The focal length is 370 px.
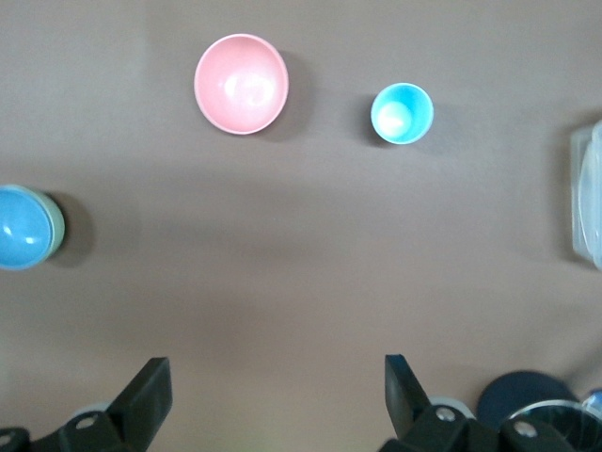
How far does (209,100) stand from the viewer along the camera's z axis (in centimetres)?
54.8

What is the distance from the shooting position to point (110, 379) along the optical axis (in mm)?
710

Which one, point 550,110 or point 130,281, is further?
point 130,281

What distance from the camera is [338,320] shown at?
24.69 inches

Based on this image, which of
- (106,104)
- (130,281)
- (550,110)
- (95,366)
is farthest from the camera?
(95,366)

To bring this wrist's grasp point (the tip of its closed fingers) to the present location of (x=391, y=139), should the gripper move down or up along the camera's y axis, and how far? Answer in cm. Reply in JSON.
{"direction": "up", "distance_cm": 18.7}

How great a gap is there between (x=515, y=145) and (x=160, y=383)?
0.576 meters

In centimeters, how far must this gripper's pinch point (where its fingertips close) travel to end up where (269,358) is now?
52.7

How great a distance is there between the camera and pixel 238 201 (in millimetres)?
606

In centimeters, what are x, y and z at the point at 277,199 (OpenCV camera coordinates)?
(-4.3, -4.6, 59.8)

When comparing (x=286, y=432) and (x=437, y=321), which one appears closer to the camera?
(x=437, y=321)

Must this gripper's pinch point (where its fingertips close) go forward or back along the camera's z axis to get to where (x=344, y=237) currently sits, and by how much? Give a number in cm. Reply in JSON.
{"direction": "forward", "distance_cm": 43.3}

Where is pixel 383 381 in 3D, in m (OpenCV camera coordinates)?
(0.141, 0.273, 0.640)

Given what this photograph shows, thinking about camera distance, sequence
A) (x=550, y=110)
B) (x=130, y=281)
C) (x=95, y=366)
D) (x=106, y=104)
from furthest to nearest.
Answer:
(x=95, y=366) → (x=130, y=281) → (x=106, y=104) → (x=550, y=110)

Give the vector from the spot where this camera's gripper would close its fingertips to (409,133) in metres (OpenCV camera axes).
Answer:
(0.166, -0.197, 0.367)

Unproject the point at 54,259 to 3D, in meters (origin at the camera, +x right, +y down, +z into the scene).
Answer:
(-0.463, 0.059, 0.669)

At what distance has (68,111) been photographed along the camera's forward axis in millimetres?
612

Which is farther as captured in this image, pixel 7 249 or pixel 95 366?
pixel 95 366

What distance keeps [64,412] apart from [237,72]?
29.80 inches

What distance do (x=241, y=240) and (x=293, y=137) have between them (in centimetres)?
19.1

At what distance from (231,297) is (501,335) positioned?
0.460 m

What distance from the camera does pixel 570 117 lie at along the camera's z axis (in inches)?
20.56

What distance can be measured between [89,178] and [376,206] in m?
0.494

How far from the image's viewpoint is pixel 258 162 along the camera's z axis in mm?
589

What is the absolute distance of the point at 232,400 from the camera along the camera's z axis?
2.250 feet

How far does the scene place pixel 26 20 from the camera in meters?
0.591

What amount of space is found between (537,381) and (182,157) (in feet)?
2.246
